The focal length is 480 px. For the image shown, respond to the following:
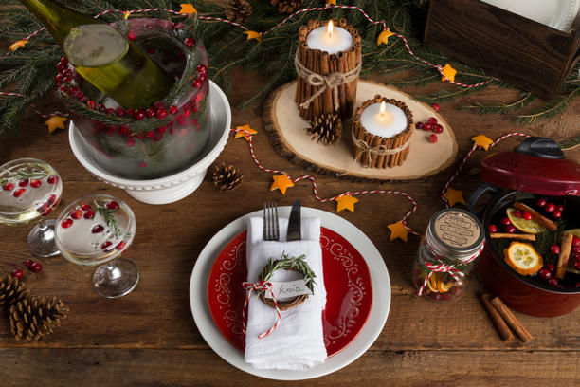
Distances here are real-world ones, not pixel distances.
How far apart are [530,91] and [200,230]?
34.6 inches

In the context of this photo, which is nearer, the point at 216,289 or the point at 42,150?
the point at 216,289

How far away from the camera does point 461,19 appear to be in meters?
1.18

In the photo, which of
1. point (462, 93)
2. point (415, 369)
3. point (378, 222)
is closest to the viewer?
point (415, 369)

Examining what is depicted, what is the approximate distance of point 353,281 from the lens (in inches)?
34.9

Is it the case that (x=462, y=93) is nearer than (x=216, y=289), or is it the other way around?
(x=216, y=289)

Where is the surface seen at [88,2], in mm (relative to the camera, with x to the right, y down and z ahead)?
(-534, -507, 1267)

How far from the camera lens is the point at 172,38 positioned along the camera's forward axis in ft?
2.87

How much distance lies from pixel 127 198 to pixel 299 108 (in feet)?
1.48

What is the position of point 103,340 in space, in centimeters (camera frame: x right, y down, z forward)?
(-34, 27, 87)

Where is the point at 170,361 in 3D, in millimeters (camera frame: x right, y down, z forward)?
(-213, 299, 849)

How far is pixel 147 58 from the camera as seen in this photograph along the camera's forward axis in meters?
0.87

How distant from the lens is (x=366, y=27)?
1.34 metres

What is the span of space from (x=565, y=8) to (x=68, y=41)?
109cm

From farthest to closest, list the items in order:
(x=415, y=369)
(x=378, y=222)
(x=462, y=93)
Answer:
(x=462, y=93)
(x=378, y=222)
(x=415, y=369)

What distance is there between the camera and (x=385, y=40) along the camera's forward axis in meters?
1.27

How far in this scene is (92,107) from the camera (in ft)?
2.61

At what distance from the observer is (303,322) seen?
79 cm

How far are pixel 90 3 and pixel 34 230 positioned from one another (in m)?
0.64

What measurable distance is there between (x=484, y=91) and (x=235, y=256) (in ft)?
2.54

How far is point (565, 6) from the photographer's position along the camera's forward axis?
1.13 m

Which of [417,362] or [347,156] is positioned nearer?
[417,362]

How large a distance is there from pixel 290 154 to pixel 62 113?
574 millimetres
